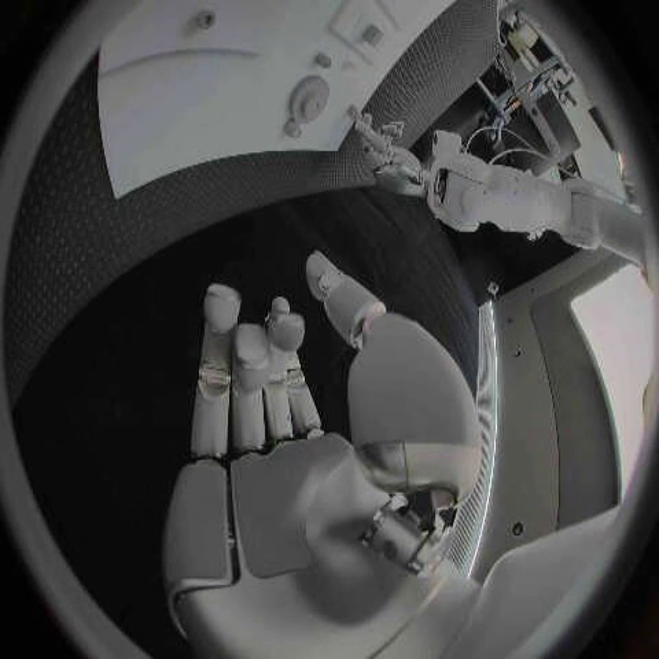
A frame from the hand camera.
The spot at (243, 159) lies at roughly 22 cm from the camera.
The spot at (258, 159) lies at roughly 24 cm from the camera.
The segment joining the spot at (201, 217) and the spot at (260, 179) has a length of 12 cm.
